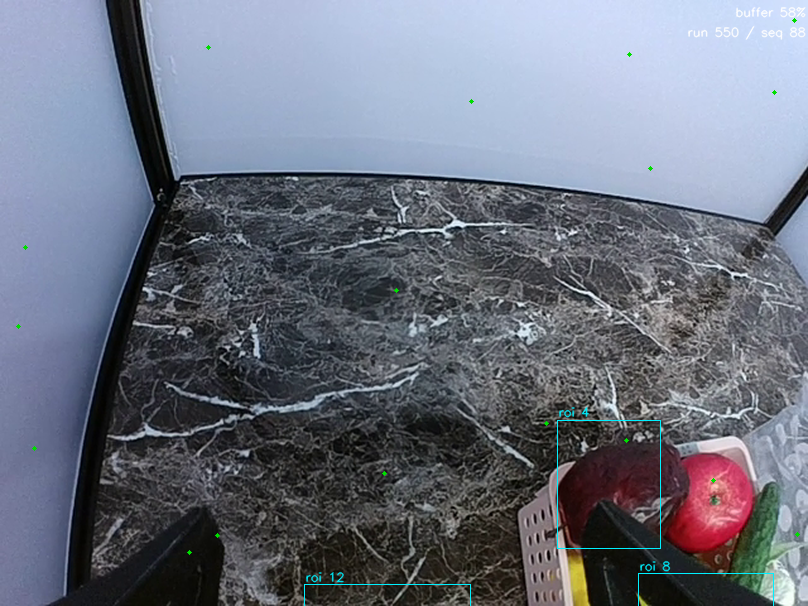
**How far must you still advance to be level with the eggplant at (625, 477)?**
Around 0.085 metres to go.

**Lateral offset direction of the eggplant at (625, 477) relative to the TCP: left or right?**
Pretty sure it's right.

